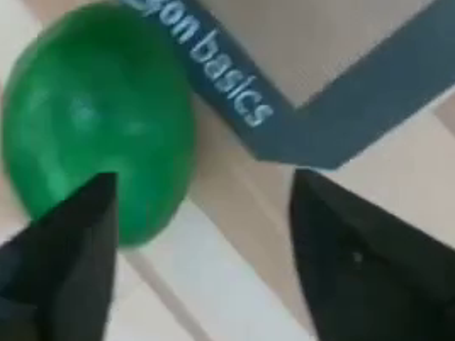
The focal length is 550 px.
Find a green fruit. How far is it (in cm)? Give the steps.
Pixel: (95, 117)
Edge pixels: (5, 90), (192, 145)
Size in pixels = sqrt((192 - 5)^2 + (145 - 90)^2) = 195 px
Real size ≈ 6.5 cm
Depth = focal length * real size / size in pixels = 550 * 6.5 / 195 = 18.3 cm
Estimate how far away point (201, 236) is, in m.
0.225
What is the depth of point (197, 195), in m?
0.222
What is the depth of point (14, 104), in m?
0.180
